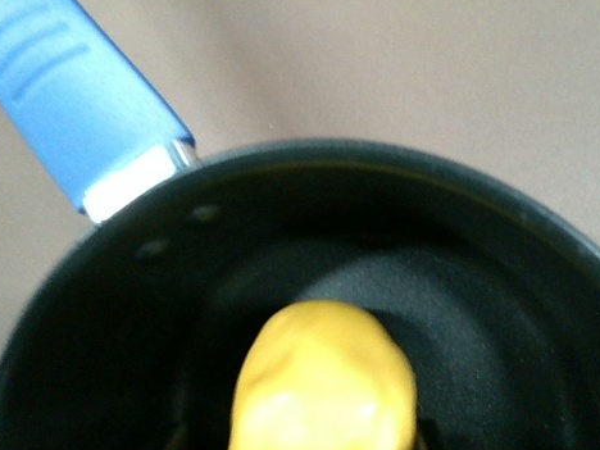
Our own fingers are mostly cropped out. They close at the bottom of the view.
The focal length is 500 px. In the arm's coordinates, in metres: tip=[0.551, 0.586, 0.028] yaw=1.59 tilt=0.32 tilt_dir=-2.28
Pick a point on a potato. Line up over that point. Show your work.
Potato: pixel (319, 442)
Going straight down, the gripper lands at: (300, 439)
Error right in the picture ≈ 0.015 m
Error up in the picture ≈ 0.008 m
Picture right, in the arm's axes = (cos(yaw), sin(yaw)) = (cos(1.59), sin(1.59)) = (-0.019, 1.000)
Picture up, in the arm's axes = (-sin(yaw), cos(yaw)) = (-1.000, -0.019)
Move = error right × picture right + error up × picture up = 0.015 × (-0.019, 1.000) + 0.008 × (-1.000, -0.019) = (-0.008, 0.015) m
Goal = tip + move = (0.551, 0.586) + (-0.008, 0.015) = (0.543, 0.601) m
Length of the move = √((-0.008)² + 0.015²) = 0.017 m
Lined up before the move (within 0.02 m)? 0.017 < 0.02, so yes
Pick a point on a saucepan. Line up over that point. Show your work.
Saucepan: pixel (535, 372)
Going straight down, the gripper lands at: (300, 439)
Error right in the picture ≈ 0.077 m
Error up in the picture ≈ 0.021 m
Picture right, in the arm's axes = (cos(yaw), sin(yaw)) = (cos(1.59), sin(1.59)) = (-0.019, 1.000)
Picture up, in the arm's axes = (-sin(yaw), cos(yaw)) = (-1.000, -0.019)
Move = error right × picture right + error up × picture up = 0.077 × (-0.019, 1.000) + 0.021 × (-1.000, -0.019) = (-0.022, 0.077) m
Goal = tip + move = (0.551, 0.586) + (-0.022, 0.077) = (0.529, 0.663) m
Length of the move = √((-0.022)² + 0.077²) = 0.080 m
Lined up before the move (within 0.02 m)? 0.080 ≥ 0.02, so no
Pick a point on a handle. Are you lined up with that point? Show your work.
Handle: pixel (54, 76)
Going straight down, the gripper lands at: (300, 439)
Error right in the picture ≈ -0.041 m
Error up in the picture ≈ 0.100 m
Picture right, in the arm's axes = (cos(yaw), sin(yaw)) = (cos(1.59), sin(1.59)) = (-0.019, 1.000)
Picture up, in the arm's axes = (-sin(yaw), cos(yaw)) = (-1.000, -0.019)
Move = error right × picture right + error up × picture up = -0.041 × (-0.019, 1.000) + 0.100 × (-1.000, -0.019) = (-0.099, -0.043) m
Goal = tip + move = (0.551, 0.586) + (-0.099, -0.043) = (0.452, 0.543) m
Length of the move = √((-0.099)² + (-0.043)²) = 0.108 m
Lined up (within 0.02 m)? 0.108 ≥ 0.02, so no
